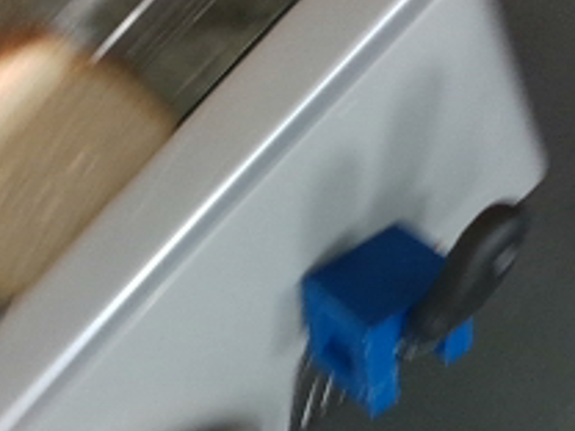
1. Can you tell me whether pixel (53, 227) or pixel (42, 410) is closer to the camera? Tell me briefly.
The nearer to the camera, of pixel (53, 227) and pixel (42, 410), is pixel (42, 410).
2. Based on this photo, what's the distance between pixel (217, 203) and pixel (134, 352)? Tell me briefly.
Going straight from pixel (217, 203) to pixel (134, 352) covers 5.9 centimetres.
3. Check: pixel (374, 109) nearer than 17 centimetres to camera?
No
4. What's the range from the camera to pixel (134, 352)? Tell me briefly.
Pixel (134, 352) is at a depth of 27.5 centimetres.
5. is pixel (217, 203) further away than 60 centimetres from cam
No
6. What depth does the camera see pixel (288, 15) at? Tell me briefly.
The camera sees pixel (288, 15) at a depth of 25.5 centimetres.
